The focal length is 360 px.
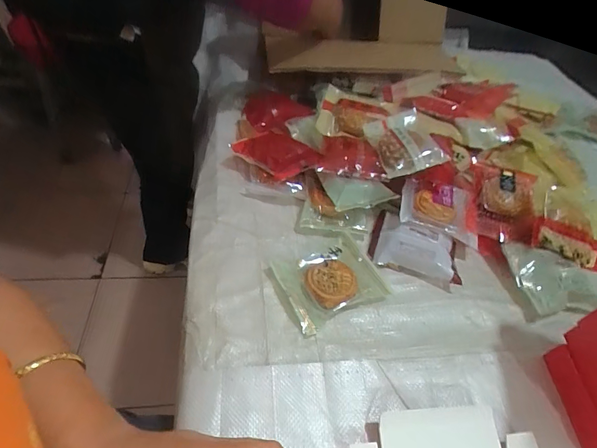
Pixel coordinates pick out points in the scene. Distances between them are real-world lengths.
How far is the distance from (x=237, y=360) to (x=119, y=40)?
0.79 m

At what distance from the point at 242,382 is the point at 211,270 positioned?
0.16 meters

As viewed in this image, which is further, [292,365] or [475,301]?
[475,301]

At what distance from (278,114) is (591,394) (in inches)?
23.02

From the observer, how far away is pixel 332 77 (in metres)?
0.69

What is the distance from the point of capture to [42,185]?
1528 mm

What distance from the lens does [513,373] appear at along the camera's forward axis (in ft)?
1.41

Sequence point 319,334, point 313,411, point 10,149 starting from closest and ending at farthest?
point 313,411, point 319,334, point 10,149

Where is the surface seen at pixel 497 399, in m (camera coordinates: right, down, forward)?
(0.228, 0.202, 0.411)

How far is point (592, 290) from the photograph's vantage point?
48.5 centimetres

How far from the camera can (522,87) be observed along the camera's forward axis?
2.353 ft

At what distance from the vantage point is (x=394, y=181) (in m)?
0.55

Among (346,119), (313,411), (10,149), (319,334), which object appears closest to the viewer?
(313,411)

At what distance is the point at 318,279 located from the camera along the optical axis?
47.1cm

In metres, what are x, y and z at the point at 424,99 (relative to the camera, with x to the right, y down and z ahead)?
(0.199, -0.197, 0.567)

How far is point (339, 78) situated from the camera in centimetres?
71.0

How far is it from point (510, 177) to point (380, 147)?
208 millimetres

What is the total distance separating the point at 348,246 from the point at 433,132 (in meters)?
0.23

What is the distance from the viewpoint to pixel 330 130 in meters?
0.61

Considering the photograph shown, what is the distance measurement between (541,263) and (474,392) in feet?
0.69

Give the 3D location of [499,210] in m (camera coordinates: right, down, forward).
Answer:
(0.303, -0.021, 0.541)

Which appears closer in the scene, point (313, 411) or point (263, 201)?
point (313, 411)

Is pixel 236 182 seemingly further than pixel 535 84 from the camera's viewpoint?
No
